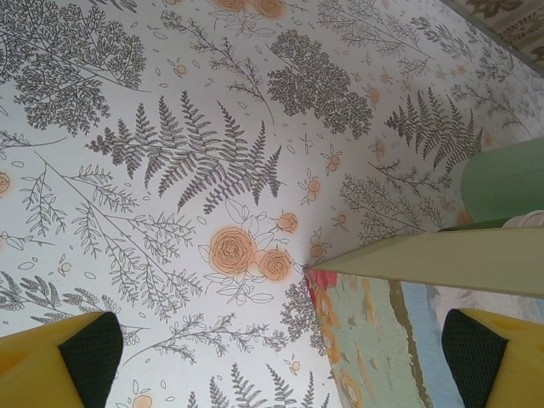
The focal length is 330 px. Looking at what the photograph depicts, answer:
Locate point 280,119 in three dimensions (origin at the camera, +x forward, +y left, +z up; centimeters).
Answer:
(31.3, -0.5, 8.0)

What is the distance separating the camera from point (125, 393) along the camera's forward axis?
0.24m

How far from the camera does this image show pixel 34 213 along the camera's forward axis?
22.9 centimetres

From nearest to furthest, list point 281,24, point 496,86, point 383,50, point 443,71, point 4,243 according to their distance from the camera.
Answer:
point 4,243 → point 281,24 → point 383,50 → point 443,71 → point 496,86

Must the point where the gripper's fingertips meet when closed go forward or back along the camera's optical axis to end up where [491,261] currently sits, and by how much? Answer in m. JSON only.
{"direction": "forward", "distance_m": 0.090}

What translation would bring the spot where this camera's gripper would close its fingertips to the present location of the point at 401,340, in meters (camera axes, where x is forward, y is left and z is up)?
(0.103, -0.074, -0.047)

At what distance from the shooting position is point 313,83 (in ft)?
1.09

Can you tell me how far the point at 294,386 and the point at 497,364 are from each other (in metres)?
0.25

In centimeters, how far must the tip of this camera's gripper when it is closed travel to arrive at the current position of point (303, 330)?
21.9

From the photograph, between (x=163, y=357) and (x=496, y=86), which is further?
(x=496, y=86)

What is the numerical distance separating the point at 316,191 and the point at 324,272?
0.273 feet

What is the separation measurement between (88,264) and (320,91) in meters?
0.26

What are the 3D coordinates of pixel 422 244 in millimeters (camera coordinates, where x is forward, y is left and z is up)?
(270, -121, -33)

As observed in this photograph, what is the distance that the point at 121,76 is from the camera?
10.33 inches

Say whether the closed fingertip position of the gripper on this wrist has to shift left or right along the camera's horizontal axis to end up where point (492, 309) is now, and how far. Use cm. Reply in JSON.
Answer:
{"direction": "right", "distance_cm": 9.3}

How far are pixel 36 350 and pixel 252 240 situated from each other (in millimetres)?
221

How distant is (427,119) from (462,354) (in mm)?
357

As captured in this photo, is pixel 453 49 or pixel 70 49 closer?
pixel 70 49

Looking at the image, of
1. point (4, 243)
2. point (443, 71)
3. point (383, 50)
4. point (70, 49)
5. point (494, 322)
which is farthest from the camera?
point (443, 71)

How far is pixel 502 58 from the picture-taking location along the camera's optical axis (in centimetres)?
45.9

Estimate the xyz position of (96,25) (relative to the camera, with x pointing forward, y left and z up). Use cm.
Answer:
(25.9, 14.1, 14.1)

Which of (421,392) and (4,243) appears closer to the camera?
(421,392)

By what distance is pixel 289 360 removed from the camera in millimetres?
289

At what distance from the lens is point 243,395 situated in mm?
270

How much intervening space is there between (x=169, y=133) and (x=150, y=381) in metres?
0.19

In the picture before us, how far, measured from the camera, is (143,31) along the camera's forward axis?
0.895 feet

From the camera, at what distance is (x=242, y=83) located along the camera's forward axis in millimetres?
302
